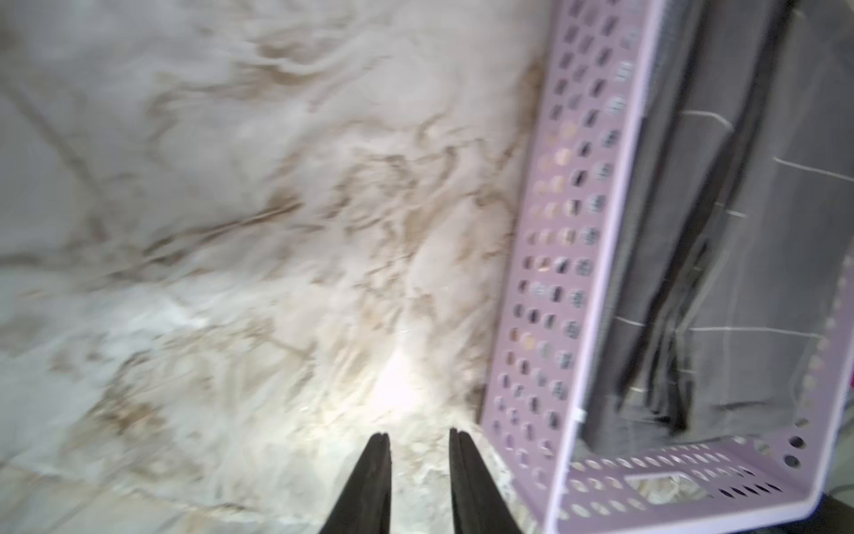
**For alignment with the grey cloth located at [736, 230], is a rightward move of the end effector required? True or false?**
true

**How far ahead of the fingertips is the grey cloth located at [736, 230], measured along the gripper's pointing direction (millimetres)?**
95 millimetres

